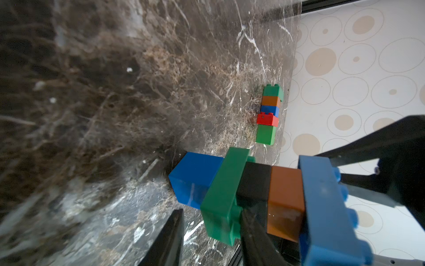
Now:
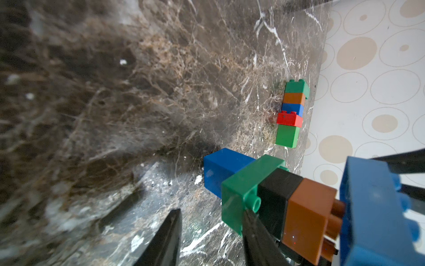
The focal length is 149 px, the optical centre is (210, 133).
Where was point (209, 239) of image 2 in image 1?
[201, 230]
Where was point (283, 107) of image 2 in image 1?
[262, 109]
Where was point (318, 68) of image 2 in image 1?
[290, 74]
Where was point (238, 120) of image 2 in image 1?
[224, 121]
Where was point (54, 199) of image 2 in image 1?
[70, 193]
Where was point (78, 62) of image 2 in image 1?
[93, 70]
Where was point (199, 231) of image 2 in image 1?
[192, 223]
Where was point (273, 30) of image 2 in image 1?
[252, 40]
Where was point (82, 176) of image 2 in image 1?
[93, 171]
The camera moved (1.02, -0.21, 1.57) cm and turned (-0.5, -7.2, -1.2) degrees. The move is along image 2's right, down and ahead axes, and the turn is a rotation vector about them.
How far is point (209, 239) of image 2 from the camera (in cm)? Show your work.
In image 1: (201, 230)
Lens distortion: small, but non-square pixels can throw off triangulation
Depth ≈ 17.7 cm
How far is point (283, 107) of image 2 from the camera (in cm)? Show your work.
In image 1: (262, 109)
Lens distortion: small
Corrected for the turn = (262, 109) rotated by (0.5, 7.2, 1.2) degrees = (285, 108)
Shift in x = 285 - 283 = 2 px, too small to triangulate
Depth ≈ 29.3 cm
